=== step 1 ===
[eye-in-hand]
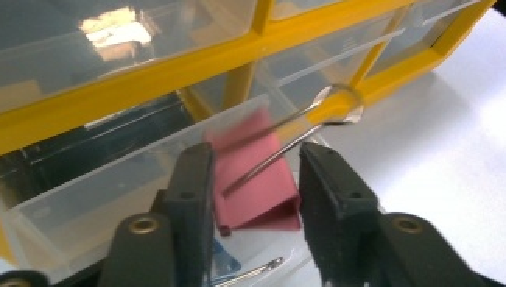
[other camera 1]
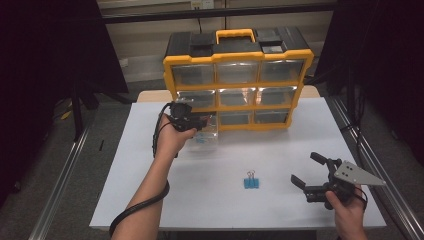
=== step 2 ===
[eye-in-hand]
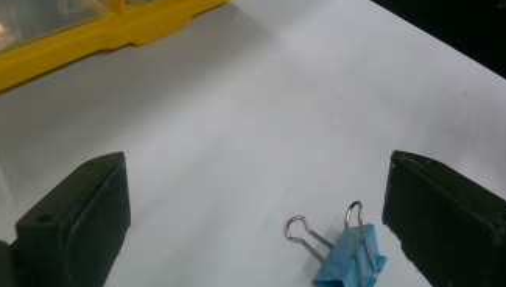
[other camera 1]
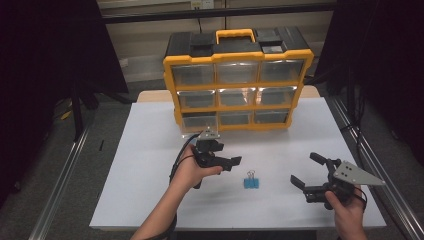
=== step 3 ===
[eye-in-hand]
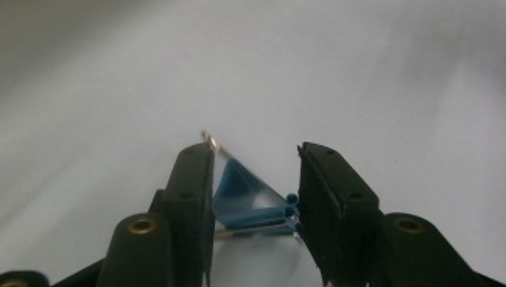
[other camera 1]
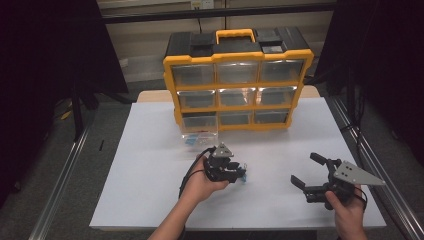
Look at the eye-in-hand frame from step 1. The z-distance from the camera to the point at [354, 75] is 27 cm.
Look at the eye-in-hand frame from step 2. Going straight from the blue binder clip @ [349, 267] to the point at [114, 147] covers 14 cm.
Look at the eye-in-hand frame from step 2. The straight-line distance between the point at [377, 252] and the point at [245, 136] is 11 cm.
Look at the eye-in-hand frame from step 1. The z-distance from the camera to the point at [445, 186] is 28 cm.
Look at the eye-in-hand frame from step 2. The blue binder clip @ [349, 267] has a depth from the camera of 17 cm.
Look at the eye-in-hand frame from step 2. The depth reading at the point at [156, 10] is 24 cm.
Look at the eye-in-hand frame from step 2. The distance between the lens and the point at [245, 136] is 23 cm.
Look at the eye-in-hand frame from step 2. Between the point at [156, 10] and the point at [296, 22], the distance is 15 cm.
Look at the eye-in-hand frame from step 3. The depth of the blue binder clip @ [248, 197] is 14 cm.
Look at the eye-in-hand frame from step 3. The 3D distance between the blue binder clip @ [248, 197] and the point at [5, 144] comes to 11 cm.
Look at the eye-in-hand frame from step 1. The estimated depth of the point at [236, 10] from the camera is 14 cm.
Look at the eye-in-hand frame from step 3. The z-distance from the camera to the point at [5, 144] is 14 cm.
